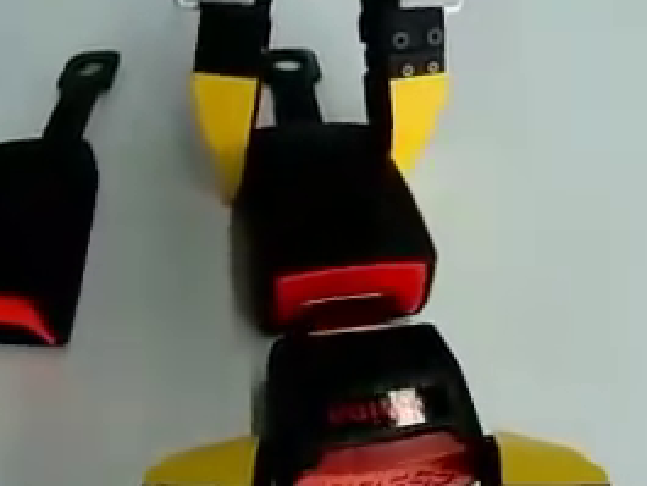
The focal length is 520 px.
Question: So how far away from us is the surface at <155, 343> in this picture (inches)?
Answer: About 5.8 inches

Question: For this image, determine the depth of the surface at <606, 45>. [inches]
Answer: About 11.7 inches

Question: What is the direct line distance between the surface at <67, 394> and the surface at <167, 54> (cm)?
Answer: About 17.6 centimeters

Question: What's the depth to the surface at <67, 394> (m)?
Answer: About 0.133 meters

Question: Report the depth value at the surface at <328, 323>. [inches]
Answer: About 5.7 inches

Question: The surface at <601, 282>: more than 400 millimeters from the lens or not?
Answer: No

